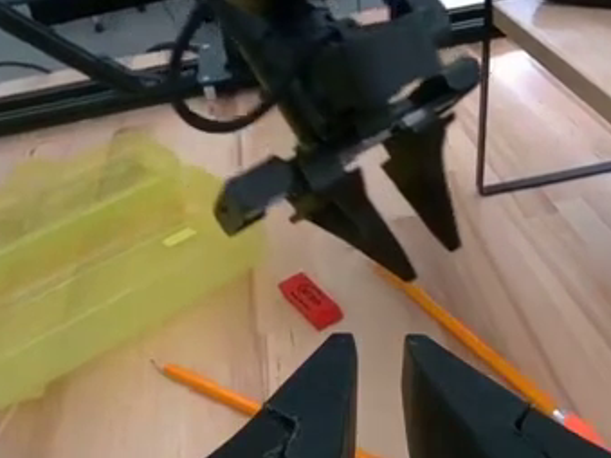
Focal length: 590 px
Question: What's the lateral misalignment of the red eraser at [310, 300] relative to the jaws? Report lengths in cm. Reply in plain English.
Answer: Probably 2.3 cm left.

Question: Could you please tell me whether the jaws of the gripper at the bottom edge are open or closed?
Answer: They are open.

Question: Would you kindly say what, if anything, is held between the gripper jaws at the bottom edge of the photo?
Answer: Nothing.

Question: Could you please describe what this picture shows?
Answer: A wrist-camera view shows a wooden tabletop with two orange pencils, a small red eraser and a translucent yellow-green object, with a black robot arm and gripper above them and another gripper's dark jaws at the bottom edge.

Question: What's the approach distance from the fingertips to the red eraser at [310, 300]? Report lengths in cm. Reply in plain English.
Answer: 25.6 cm forward.

